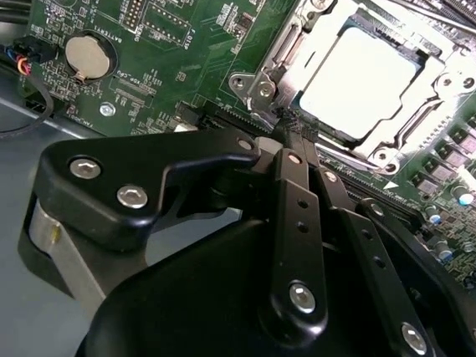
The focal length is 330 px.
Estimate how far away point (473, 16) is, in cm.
13.9
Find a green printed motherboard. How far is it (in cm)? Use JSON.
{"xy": [176, 10], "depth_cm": 14.4}
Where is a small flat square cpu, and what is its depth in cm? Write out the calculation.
Location: (360, 81)
Opposite edges: (333, 126), (387, 45)
Size in the image = √((387 - 333)² + (126 - 45)²) = 97 px
True size ≈ 4.3 cm
Distance = focal length · true size / size in the image = 330 · 4.3 / 97 = 14.6 cm
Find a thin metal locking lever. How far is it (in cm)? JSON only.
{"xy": [425, 12], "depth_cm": 14.0}
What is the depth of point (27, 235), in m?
0.078
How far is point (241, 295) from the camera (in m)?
0.066
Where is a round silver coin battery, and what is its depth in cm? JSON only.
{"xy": [88, 59], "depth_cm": 15.1}
